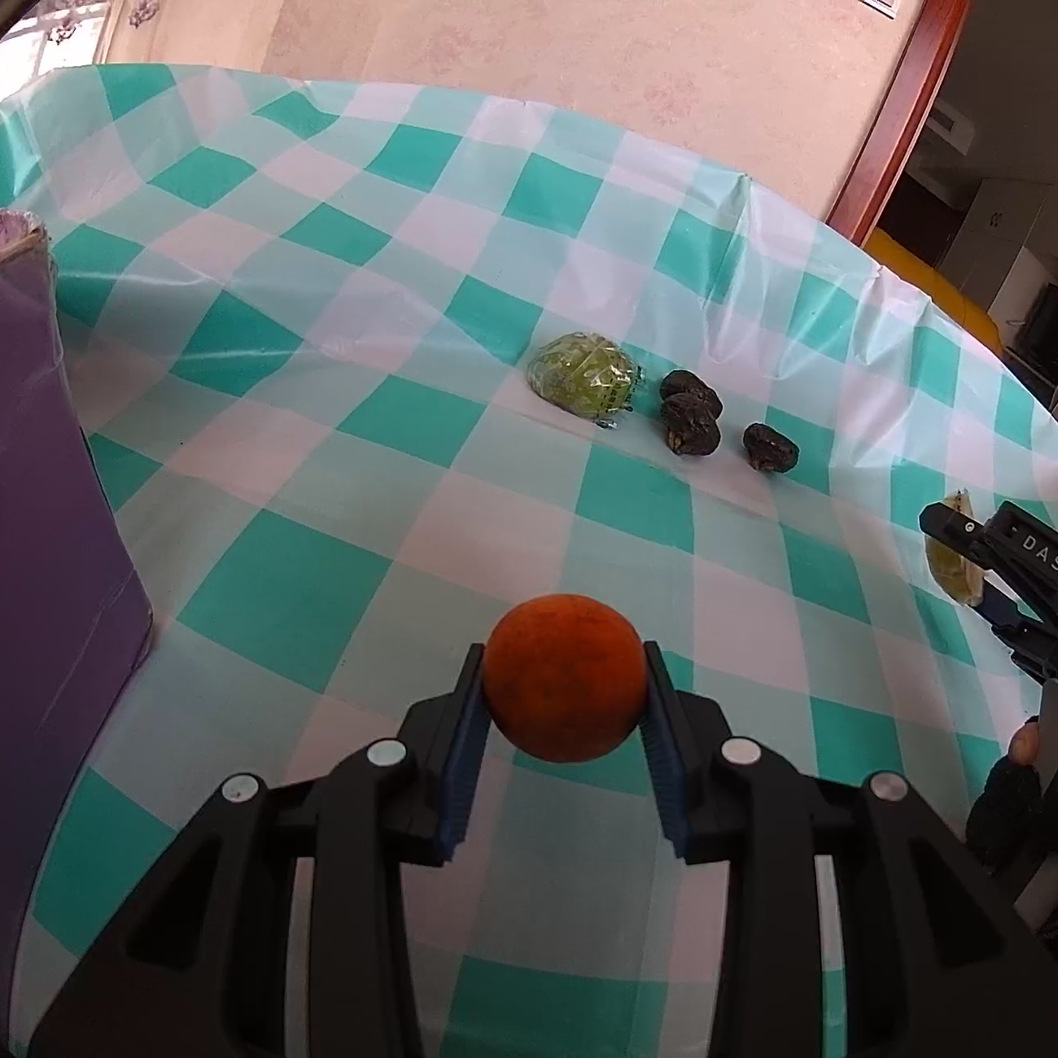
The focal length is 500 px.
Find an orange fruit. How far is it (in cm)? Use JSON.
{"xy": [561, 659], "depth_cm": 9.4}
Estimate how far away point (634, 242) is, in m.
0.305
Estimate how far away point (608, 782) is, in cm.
13.6
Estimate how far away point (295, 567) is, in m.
0.152
